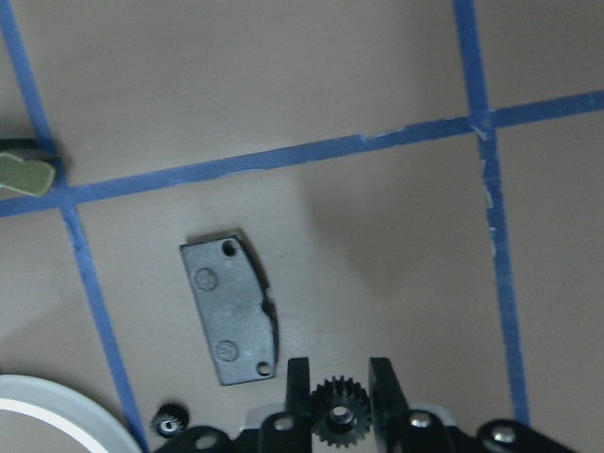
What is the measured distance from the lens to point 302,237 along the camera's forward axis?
0.792 ft

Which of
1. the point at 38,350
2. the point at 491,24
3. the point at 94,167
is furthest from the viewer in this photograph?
the point at 38,350

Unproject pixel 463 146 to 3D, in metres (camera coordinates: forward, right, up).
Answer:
(0.228, 0.083, 0.042)

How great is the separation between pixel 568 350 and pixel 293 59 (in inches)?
8.74

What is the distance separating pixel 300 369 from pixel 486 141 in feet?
0.508

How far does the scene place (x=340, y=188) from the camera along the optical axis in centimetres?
23.6

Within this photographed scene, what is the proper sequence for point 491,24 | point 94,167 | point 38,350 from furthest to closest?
point 38,350 → point 94,167 → point 491,24

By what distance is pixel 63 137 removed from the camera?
0.775ft

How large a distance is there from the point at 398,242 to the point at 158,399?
175mm

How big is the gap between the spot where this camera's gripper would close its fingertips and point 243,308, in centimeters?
10.2

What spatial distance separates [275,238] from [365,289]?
0.058 m

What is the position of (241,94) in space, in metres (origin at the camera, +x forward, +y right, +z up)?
(0.229, -0.033, 0.070)

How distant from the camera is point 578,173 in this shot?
227 mm

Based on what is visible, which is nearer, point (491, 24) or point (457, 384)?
point (491, 24)

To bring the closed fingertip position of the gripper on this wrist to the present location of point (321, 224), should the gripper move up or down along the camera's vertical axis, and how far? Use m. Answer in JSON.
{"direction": "up", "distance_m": 0.060}

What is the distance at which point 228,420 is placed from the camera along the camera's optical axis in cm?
27.1

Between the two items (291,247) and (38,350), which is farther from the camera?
(38,350)

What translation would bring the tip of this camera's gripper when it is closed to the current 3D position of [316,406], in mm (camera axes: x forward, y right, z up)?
(-10, -8, -3)

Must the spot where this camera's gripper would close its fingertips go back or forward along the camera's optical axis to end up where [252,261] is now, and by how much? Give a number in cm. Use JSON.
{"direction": "forward", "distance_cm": 8.4}

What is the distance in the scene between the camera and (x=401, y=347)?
9.97 inches

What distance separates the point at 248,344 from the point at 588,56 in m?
0.234

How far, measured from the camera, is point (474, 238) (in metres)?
0.238

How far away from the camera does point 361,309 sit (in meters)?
0.249

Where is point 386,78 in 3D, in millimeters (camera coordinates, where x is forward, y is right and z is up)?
(223, 42, 76)

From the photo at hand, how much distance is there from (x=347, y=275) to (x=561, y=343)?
5.03 inches

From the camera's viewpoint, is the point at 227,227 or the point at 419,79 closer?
the point at 419,79

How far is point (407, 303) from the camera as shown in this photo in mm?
247
